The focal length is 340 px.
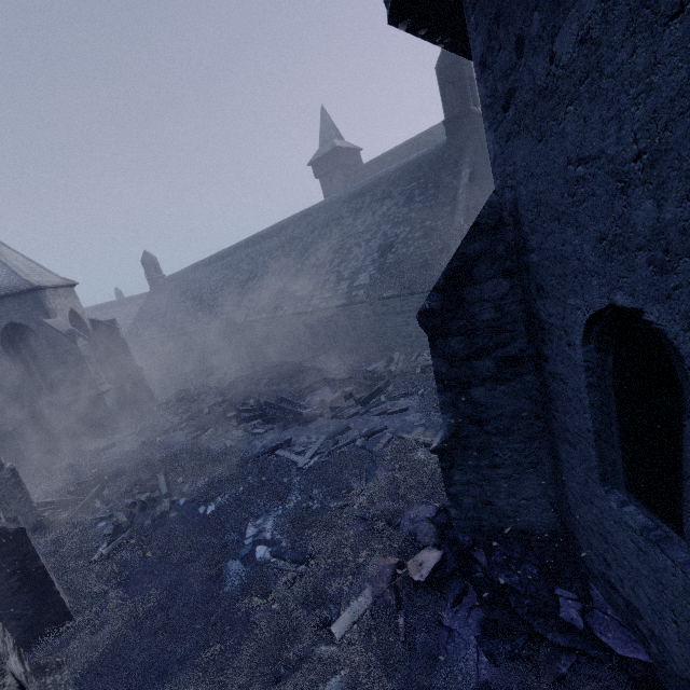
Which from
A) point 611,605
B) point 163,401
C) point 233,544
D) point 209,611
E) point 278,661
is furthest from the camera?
point 163,401

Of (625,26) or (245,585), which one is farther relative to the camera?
(245,585)

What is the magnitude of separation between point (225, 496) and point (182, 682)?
4.66 metres

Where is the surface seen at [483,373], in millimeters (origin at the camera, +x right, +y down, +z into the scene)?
(1645, 339, 4098)

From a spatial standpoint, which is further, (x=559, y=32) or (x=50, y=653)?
(x=50, y=653)

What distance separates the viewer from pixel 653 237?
6.63 feet

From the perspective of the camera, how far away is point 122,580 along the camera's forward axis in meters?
7.09

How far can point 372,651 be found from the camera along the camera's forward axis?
13.6ft

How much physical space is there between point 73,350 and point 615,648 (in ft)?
65.0

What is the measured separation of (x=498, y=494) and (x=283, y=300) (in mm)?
18326

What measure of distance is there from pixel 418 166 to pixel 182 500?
59.6 ft

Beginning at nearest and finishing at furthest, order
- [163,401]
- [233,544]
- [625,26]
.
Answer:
[625,26] < [233,544] < [163,401]

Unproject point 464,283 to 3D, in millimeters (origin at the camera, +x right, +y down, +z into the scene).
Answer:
(1327, -691, 3844)

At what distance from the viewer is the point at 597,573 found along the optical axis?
394cm

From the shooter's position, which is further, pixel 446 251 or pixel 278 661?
pixel 446 251

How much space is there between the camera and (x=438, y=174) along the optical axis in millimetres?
16734

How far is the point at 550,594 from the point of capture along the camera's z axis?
4.09m

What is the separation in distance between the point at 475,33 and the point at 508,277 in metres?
2.37

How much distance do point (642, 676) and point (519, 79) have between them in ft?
18.4

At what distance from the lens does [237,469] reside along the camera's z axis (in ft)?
31.8

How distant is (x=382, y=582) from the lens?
5.11 meters

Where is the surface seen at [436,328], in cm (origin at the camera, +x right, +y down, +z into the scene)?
(109, -20, 412)

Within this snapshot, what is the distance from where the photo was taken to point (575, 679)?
11.7 feet
